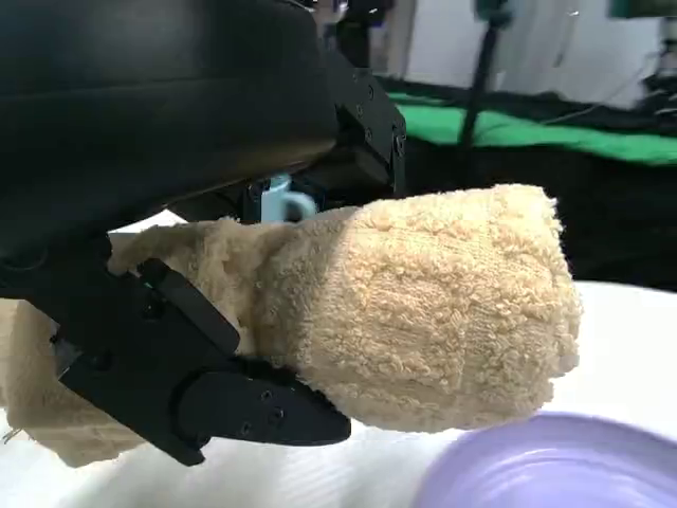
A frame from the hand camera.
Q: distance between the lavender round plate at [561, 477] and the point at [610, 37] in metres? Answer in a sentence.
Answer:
Measured point to point, the lavender round plate at [561, 477] and the point at [610, 37] are 1.944 m apart.
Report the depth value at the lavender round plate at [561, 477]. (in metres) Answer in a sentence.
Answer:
In camera coordinates, the lavender round plate at [561, 477] has a depth of 0.204 m.
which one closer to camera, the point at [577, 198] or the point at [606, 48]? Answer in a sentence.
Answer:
Between the point at [577, 198] and the point at [606, 48], the one closer to the camera is the point at [577, 198].
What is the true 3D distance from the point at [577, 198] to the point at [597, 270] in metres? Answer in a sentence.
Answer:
From the point at [577, 198] to the point at [597, 270] it is 0.122 m.
